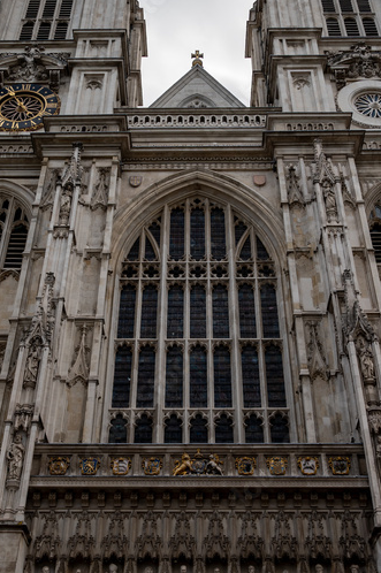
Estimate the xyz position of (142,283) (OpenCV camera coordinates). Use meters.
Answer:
(-1.30, -0.08, 22.31)

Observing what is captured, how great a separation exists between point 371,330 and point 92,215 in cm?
858

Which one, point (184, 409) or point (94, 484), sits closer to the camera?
point (94, 484)

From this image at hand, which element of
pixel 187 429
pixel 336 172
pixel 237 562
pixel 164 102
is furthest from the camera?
pixel 164 102

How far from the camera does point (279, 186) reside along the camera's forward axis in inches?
932

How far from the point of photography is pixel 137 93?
3651 cm

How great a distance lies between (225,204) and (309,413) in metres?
7.98

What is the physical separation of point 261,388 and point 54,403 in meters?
5.03

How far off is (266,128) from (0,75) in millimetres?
9340

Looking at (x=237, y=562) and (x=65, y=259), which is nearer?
(x=237, y=562)

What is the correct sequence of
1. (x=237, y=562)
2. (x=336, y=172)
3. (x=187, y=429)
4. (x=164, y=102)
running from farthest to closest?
1. (x=164, y=102)
2. (x=336, y=172)
3. (x=187, y=429)
4. (x=237, y=562)

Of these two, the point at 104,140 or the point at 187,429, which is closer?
the point at 187,429

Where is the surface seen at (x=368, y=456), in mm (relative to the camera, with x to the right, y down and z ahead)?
(3404, 3234, 15962)

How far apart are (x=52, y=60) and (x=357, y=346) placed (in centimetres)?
1594

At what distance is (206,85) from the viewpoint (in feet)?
102

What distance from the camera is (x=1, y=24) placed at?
30067 millimetres

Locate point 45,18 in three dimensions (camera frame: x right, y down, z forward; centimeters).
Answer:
(-544, -1005, 3090)

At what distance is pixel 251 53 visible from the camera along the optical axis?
3794 cm

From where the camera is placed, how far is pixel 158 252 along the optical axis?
75.5ft

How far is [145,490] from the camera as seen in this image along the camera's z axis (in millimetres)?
15597

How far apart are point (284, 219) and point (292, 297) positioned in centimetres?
277

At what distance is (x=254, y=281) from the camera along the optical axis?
72.9ft

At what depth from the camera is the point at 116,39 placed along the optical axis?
93.0ft
